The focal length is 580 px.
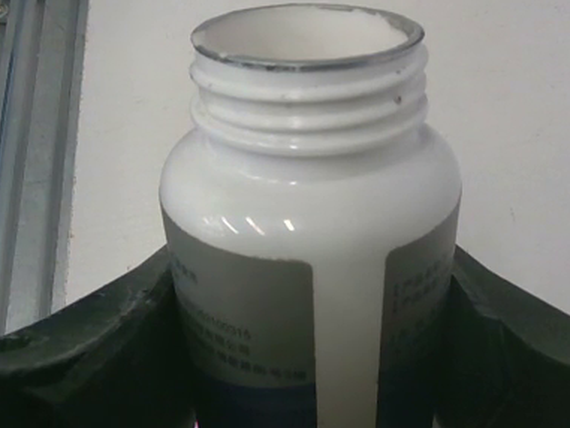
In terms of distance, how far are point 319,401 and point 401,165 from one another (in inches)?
1.57

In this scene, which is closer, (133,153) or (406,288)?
(406,288)

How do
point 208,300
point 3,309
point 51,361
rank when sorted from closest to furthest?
point 51,361 → point 208,300 → point 3,309

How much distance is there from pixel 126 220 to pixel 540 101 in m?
0.264

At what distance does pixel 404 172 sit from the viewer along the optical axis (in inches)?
3.32

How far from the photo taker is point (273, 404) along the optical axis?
96 millimetres

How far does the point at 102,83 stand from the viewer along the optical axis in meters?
0.413

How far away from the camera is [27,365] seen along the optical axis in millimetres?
67

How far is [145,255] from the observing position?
1.180ft

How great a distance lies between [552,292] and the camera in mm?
298

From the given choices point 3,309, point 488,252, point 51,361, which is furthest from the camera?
point 3,309

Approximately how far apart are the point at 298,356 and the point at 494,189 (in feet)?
0.864

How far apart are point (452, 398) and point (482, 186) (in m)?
0.245

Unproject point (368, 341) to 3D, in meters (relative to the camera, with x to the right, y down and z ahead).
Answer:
(0.013, 0.019, 0.090)

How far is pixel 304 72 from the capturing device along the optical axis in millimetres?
74

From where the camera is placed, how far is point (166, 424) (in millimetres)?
103

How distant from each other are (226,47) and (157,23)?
36.1cm

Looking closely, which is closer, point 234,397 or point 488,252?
point 234,397

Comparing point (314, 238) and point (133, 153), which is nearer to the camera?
point (314, 238)

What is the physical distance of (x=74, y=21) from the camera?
1.462 ft

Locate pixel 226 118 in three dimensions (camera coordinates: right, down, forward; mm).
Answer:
(-8, -13, 81)

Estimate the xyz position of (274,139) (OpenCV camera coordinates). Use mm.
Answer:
(-1, -10, 79)

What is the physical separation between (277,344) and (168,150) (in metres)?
0.307
